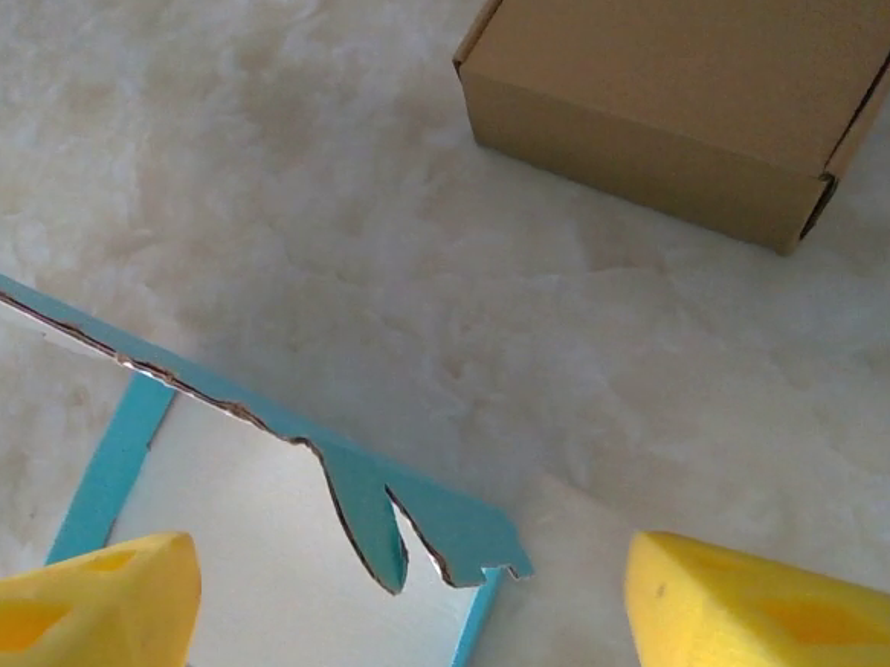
If the camera swivels sideways, in which direction, left or right, is the blue-edged paper box at (257, 528) lost before it is ever centred?

right

If this photo were printed as a transparency, would the brown cardboard box at (699, 70) appear on the left or right when viewed face-down?

left

